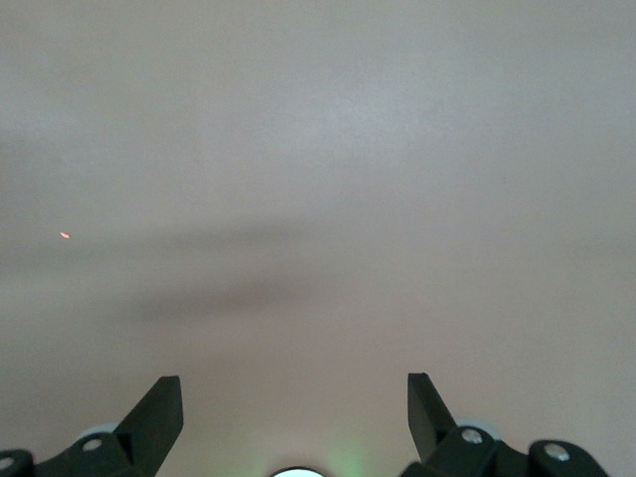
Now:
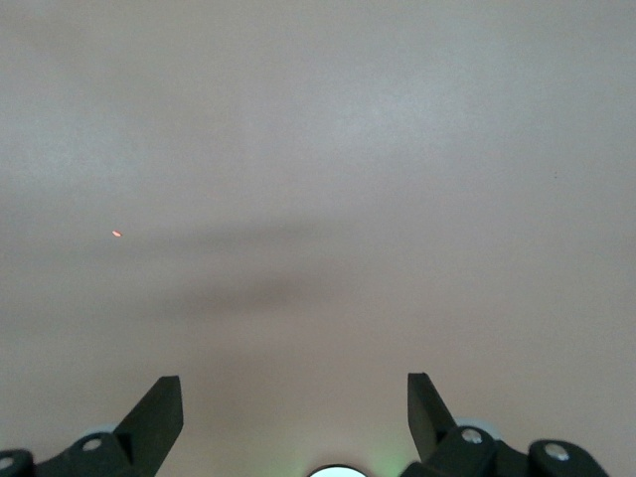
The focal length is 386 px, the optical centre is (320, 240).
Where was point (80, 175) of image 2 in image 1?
[25, 173]
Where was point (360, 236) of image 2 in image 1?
[317, 238]
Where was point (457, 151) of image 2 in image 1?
[412, 155]
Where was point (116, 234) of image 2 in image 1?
[65, 235]
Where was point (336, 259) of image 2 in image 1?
[293, 262]
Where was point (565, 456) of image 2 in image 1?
on the gripper
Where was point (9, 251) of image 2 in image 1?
out of view
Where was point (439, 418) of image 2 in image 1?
on the gripper
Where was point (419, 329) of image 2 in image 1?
[376, 330]
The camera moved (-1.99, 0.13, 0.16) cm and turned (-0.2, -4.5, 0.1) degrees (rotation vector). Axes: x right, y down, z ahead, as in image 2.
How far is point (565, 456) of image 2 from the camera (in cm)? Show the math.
Same point in image 1: it moves with the camera, so can't triangulate
Depth ≈ 9.2 cm
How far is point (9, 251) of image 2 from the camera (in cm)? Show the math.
Same point in image 1: out of view, so can't triangulate
Depth ≈ 64.2 cm
